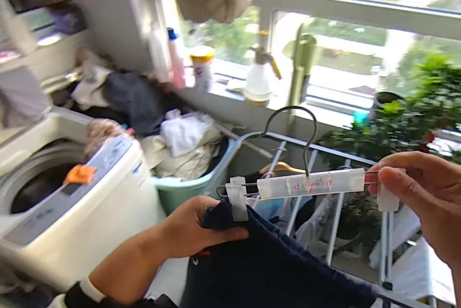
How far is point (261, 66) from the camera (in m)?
1.201
